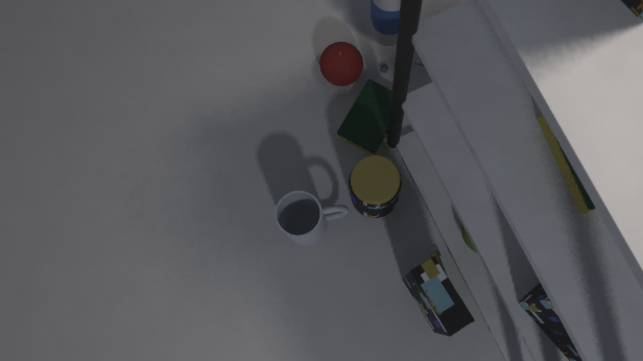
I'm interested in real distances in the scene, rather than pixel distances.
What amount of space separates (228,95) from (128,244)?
28.3 cm

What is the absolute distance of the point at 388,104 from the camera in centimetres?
93.9

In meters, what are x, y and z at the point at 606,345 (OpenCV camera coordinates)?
(0.248, 0.144, 0.490)

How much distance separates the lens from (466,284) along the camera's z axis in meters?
0.888

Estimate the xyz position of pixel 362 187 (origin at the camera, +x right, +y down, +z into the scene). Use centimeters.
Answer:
(5.8, 0.9, 81.8)

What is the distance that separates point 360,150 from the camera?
3.123 ft

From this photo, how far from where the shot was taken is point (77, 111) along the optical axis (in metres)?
1.006

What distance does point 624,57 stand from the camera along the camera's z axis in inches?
13.85

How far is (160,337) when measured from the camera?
0.913m

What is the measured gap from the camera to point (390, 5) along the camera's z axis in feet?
2.823

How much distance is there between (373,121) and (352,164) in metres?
0.076

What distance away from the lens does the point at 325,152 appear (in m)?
0.956
